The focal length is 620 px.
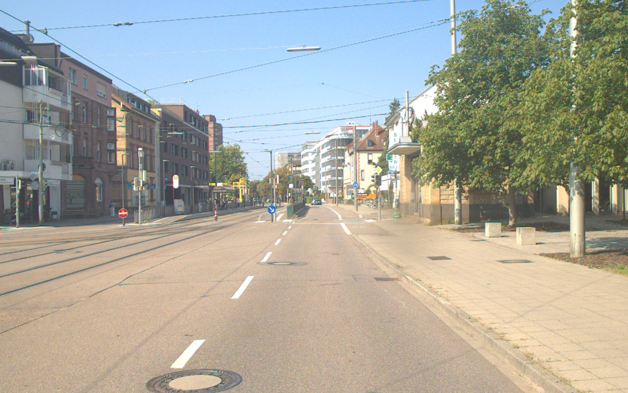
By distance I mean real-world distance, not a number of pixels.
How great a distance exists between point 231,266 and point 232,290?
13.5ft

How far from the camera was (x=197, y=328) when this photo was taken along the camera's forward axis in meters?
7.69

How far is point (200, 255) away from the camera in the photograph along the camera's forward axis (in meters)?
18.5

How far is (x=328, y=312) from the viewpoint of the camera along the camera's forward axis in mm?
8855

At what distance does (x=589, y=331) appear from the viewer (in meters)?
6.62

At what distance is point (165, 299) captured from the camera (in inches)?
406

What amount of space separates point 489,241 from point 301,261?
7.55 meters

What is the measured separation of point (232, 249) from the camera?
2058cm

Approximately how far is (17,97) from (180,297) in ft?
146

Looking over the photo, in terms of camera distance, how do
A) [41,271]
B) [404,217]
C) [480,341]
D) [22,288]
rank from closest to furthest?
1. [480,341]
2. [22,288]
3. [41,271]
4. [404,217]

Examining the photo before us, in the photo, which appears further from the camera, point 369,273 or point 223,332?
point 369,273

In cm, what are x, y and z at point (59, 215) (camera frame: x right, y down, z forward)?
(-2272, 160, 5648)

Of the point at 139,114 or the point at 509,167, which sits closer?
the point at 509,167

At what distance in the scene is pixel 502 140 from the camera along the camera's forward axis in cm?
2358

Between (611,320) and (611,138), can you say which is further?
(611,138)

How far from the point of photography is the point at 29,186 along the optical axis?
46.0m

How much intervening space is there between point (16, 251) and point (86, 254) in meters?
3.82

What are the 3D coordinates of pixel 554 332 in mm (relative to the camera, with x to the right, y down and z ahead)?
(2618, 1407, 6700)

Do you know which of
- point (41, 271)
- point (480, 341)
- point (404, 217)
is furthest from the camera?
point (404, 217)

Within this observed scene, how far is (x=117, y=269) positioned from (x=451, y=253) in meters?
8.66

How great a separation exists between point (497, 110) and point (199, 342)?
20925 millimetres

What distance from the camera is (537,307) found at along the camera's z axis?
325 inches

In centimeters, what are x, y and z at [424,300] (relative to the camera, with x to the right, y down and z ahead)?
(177, 160, 998)
